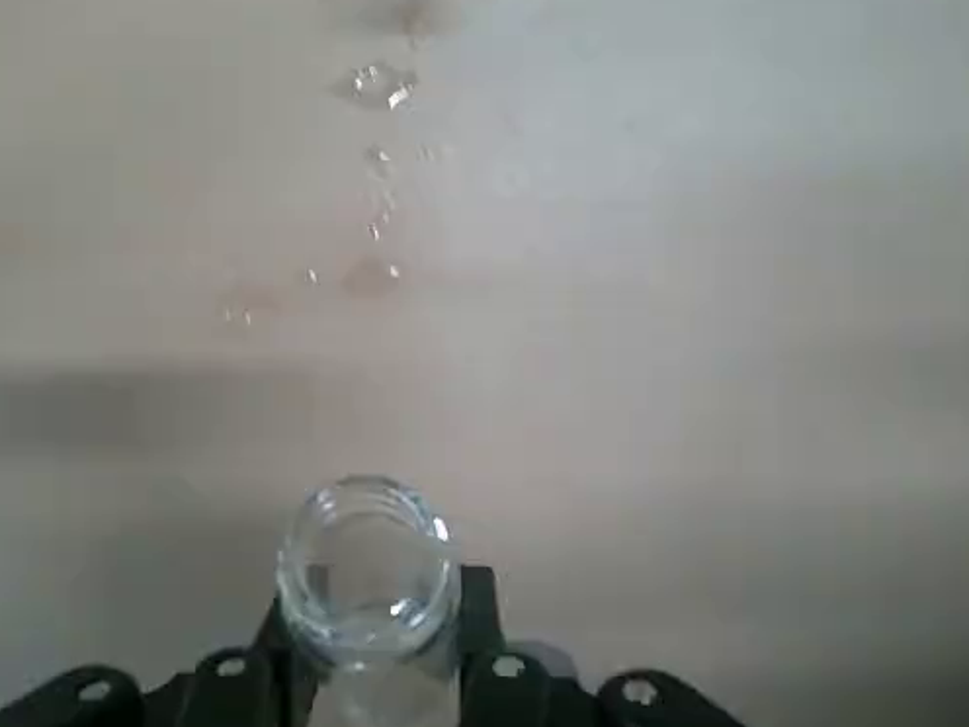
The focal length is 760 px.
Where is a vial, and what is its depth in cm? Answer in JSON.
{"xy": [366, 561], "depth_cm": 13.8}
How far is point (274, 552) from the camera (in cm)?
26.7
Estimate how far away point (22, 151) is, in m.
0.360
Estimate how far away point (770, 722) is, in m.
0.241
